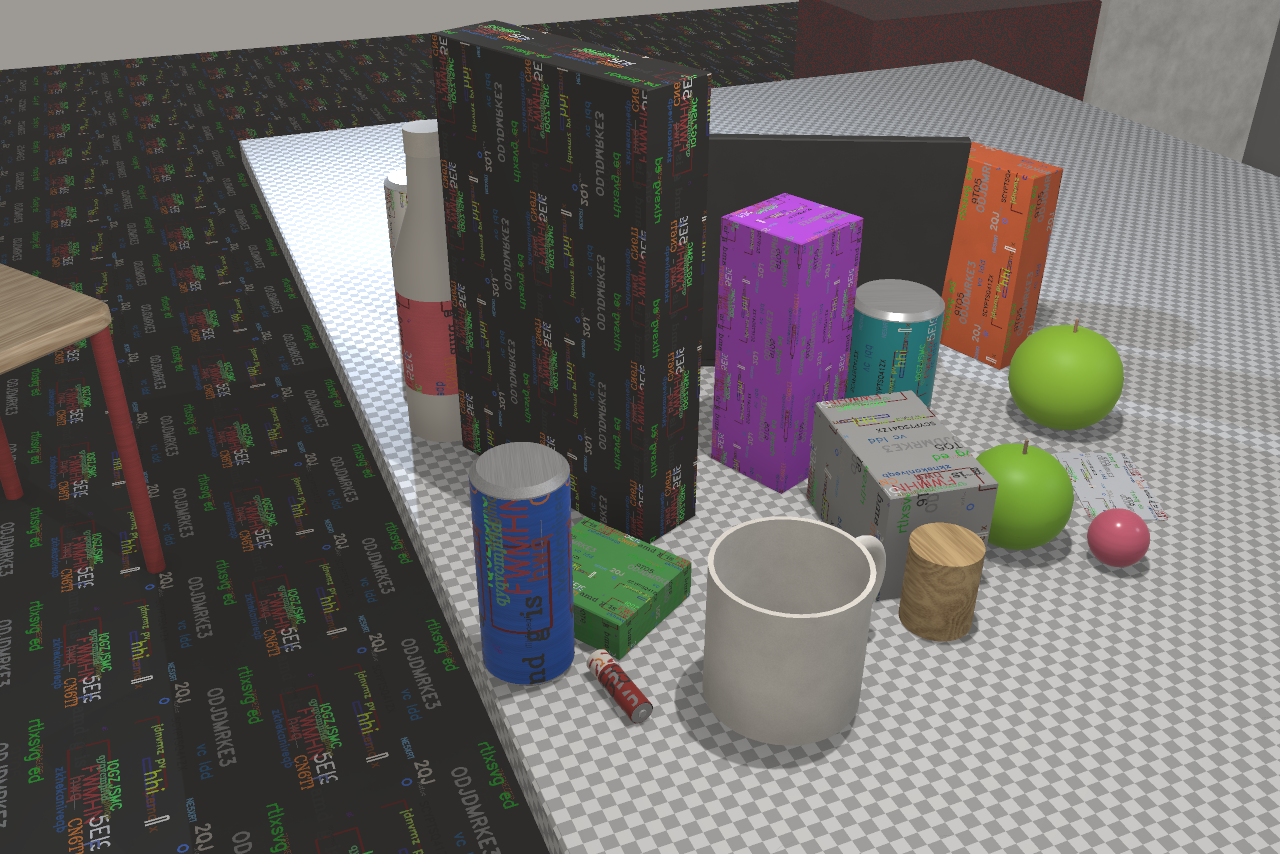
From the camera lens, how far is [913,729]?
0.66 m

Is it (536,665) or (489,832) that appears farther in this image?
(489,832)

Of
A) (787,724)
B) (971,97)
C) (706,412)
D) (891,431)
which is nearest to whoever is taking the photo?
(787,724)

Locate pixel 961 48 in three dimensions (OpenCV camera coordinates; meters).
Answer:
(0.646, -0.761, 2.454)

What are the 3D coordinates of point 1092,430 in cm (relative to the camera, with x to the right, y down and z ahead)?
(34.7, 0.3, 93.6)

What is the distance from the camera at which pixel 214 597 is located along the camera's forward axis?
1.91 metres

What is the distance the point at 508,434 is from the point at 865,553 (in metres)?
0.30

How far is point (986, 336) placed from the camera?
101.9 centimetres

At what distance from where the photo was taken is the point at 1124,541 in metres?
0.77

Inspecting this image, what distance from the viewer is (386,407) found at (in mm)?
959

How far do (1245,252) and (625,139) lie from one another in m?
0.85

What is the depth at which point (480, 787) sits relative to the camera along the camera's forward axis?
1.58m

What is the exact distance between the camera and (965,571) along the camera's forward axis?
0.70 metres

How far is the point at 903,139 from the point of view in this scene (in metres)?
0.89

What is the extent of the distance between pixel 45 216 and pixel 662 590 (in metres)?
3.12

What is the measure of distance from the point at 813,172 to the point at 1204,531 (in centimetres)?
37.0

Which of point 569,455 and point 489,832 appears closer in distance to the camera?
point 569,455
